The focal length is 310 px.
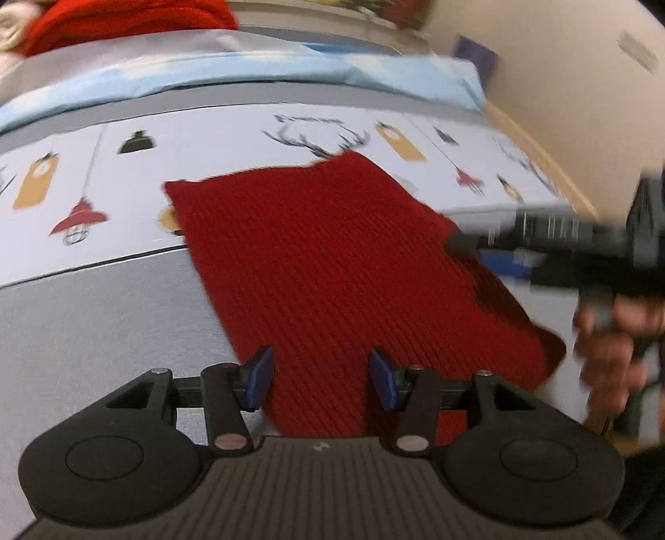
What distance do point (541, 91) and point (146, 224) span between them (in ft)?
4.755

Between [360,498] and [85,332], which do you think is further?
[85,332]

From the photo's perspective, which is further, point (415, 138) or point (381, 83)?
point (381, 83)

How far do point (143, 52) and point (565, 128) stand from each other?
1.441 m

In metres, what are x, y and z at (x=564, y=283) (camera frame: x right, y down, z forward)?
(0.166, 0.003, 0.168)

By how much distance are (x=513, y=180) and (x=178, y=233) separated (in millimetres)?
662

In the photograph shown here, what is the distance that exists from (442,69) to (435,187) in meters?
0.635

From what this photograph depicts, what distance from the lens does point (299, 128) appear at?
46.1 centimetres

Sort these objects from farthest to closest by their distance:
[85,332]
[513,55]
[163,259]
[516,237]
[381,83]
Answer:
[513,55] > [381,83] > [163,259] > [85,332] > [516,237]

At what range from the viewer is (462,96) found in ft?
2.563

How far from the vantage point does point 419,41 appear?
113.3cm

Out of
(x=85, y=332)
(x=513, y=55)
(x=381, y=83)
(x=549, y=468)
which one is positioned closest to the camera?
(x=549, y=468)

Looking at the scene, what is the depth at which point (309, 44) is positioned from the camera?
771 mm

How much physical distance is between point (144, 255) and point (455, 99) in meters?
0.927

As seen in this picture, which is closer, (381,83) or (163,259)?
(163,259)

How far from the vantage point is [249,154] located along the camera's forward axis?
39.2cm

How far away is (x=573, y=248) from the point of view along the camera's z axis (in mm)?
149

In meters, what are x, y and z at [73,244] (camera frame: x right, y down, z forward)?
(-0.267, -0.036, 0.248)

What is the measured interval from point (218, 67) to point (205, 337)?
59.9 centimetres

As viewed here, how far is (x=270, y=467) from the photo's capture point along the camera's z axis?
0.053 metres

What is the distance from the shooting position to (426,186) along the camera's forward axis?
0.447 m

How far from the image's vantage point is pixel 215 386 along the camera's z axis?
8.7 centimetres

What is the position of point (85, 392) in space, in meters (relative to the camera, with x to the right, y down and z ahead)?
(-0.192, 0.092, 0.182)
